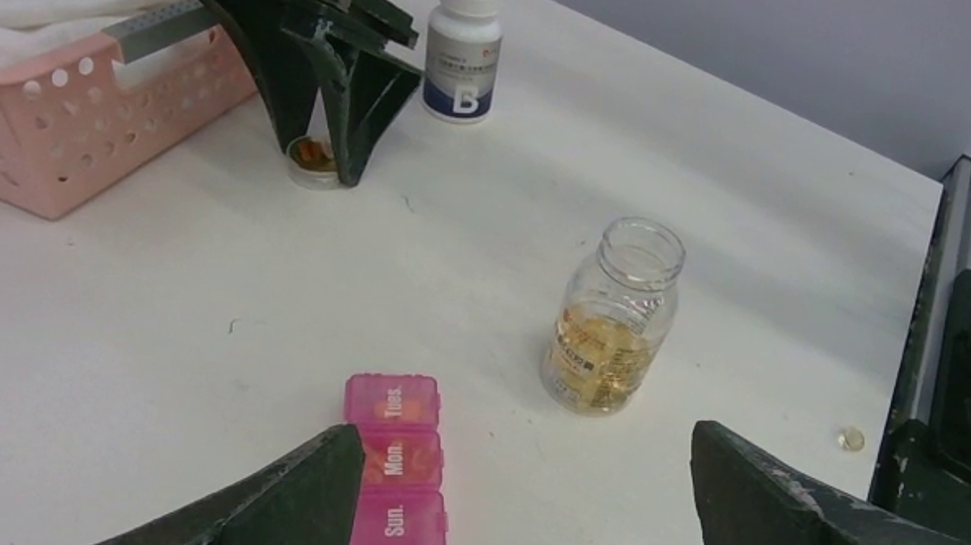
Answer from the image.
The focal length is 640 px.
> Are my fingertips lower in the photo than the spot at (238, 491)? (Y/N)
N.
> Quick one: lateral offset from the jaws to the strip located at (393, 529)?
Something like 50 mm left.
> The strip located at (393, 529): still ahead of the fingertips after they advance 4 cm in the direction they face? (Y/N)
N
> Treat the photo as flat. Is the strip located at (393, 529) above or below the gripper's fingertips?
In the photo, the strip located at (393, 529) is below the gripper's fingertips.
